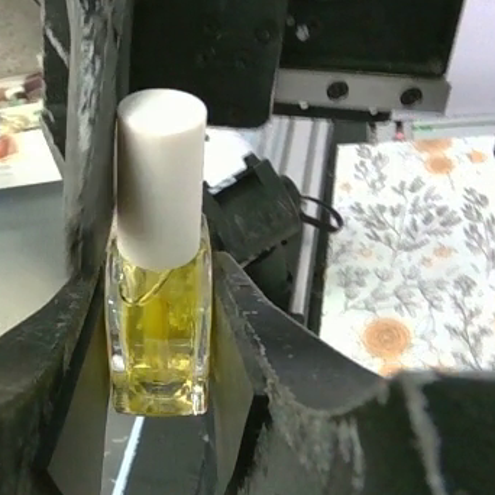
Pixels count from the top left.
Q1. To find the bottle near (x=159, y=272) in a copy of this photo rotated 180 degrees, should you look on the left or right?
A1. Right.

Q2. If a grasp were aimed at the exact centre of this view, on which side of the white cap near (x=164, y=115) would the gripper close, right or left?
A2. Right.

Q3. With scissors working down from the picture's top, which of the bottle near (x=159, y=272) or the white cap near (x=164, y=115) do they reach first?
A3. The white cap.

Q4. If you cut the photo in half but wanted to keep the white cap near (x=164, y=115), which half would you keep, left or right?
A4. Left.

